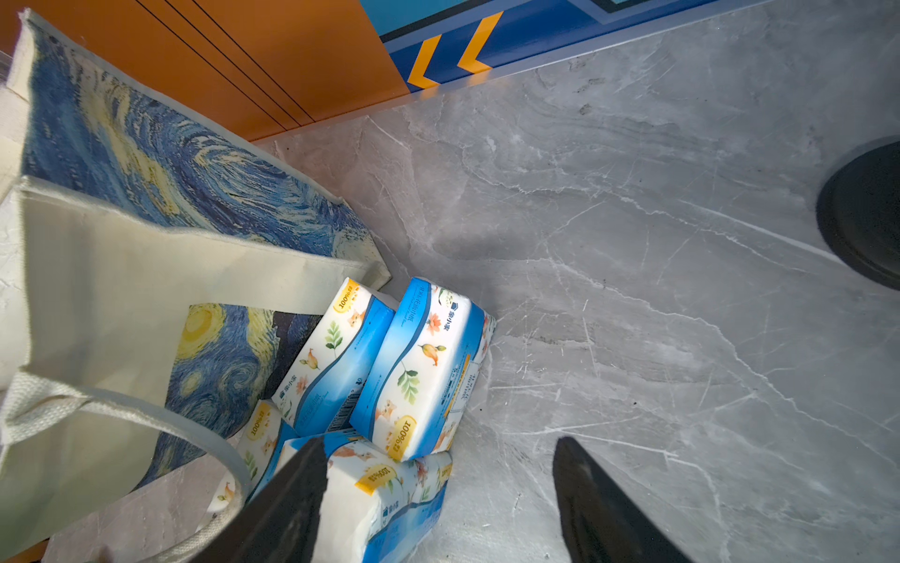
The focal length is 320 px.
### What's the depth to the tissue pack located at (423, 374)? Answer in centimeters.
25.6 cm, roughly.

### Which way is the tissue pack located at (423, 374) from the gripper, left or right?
Hmm, left.

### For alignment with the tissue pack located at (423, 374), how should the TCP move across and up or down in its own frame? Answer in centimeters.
Move the gripper 1.6 cm left and 9.4 cm down.

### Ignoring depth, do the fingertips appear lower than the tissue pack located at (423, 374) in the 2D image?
Yes.

